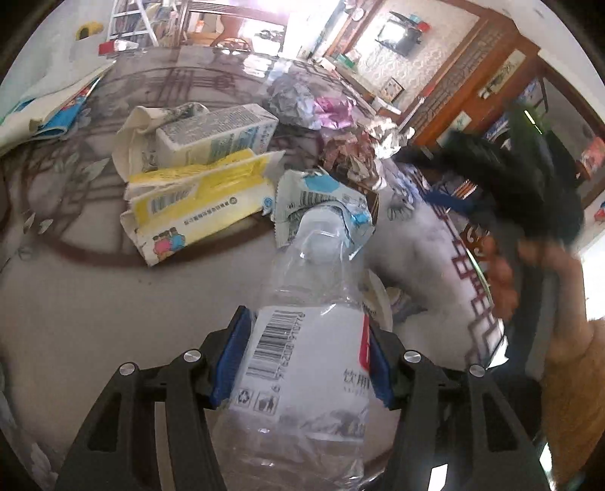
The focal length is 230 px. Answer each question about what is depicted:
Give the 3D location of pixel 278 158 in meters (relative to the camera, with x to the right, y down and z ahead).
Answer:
(-0.021, -0.081, 0.184)

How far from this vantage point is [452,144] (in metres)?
0.118

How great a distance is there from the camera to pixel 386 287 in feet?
0.709

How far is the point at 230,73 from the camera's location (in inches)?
13.19

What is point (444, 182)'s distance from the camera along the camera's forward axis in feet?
7.110

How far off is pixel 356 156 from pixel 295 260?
6.09 inches

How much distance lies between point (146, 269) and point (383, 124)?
0.340 m

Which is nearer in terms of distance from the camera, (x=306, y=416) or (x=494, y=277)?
(x=306, y=416)

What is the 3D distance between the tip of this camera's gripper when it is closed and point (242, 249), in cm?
7.5

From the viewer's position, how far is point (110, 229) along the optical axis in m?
0.134

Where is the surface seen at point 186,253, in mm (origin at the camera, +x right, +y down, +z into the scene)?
(-84, 0, 154)

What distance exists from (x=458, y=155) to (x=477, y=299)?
268mm

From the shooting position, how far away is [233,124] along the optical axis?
6.51 inches

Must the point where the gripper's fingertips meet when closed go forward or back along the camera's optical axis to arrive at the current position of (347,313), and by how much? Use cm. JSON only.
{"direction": "back", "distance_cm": 2.4}

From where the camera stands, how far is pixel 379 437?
136 millimetres

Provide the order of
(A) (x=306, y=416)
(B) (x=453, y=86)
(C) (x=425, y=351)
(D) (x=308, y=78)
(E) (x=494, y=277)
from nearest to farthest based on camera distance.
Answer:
(A) (x=306, y=416) → (E) (x=494, y=277) → (C) (x=425, y=351) → (D) (x=308, y=78) → (B) (x=453, y=86)

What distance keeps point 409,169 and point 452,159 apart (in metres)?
0.298

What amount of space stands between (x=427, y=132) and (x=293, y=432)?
8.773ft

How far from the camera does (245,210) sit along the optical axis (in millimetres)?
173

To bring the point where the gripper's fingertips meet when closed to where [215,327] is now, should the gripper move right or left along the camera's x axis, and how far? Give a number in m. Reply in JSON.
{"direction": "left", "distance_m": 0.057}

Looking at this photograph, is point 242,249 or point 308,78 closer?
point 242,249

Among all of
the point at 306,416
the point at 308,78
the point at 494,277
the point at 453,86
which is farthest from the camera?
the point at 453,86

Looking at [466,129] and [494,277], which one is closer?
[494,277]

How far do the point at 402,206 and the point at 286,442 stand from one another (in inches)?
12.33

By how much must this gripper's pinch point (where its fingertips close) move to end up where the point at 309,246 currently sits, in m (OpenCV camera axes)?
(0.004, -0.040, 0.005)

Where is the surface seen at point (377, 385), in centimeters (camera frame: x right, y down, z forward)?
(2.9, 5.1, 7.7)

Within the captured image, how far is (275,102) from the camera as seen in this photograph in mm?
263
